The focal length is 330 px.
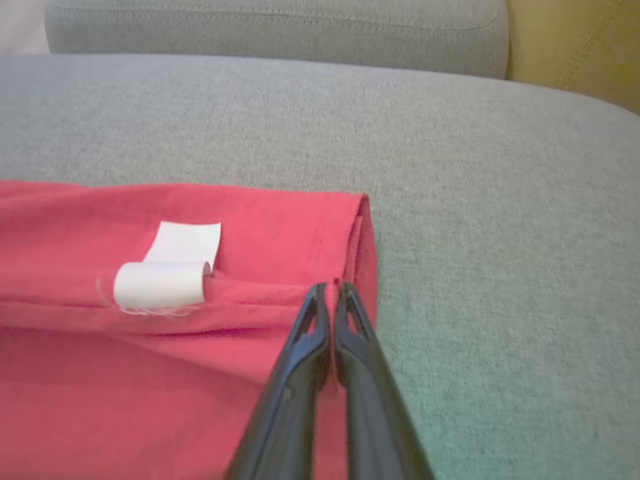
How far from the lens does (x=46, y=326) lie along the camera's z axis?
109 mm

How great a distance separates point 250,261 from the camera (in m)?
0.136

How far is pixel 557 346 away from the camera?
14.0cm

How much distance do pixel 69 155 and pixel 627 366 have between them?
30.3 cm

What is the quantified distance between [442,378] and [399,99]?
0.604 ft

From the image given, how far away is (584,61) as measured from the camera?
1.038 ft

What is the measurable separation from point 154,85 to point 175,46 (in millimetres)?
176

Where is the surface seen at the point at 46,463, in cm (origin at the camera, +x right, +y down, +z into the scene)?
(-9.5, 7.7, 10.5)

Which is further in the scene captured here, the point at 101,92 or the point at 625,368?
the point at 101,92

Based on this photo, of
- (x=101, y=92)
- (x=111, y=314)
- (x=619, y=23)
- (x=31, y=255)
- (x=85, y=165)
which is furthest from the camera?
(x=619, y=23)

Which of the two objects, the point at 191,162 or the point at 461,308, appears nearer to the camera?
the point at 461,308

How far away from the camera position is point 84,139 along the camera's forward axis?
0.642 ft

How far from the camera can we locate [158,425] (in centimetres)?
11.1

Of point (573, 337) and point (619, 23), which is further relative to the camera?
point (619, 23)

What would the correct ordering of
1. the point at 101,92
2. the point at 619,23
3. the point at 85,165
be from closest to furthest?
the point at 85,165
the point at 101,92
the point at 619,23

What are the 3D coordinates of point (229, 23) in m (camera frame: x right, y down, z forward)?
(-0.093, -0.222, 0.354)

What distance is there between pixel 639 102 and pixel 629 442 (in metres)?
0.355

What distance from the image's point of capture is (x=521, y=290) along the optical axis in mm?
153

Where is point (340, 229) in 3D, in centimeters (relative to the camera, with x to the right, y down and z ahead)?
(0.8, -0.4, 13.6)

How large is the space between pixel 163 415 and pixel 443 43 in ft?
1.325

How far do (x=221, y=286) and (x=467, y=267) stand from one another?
0.379 ft

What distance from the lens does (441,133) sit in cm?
21.0

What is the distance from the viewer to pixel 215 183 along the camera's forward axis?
7.02 inches
